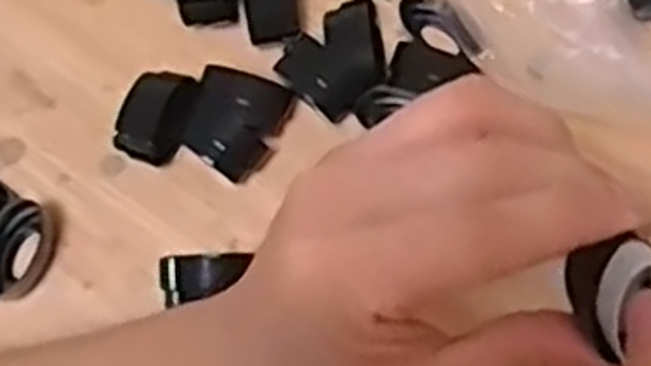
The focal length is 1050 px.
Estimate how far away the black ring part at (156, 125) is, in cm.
38.0
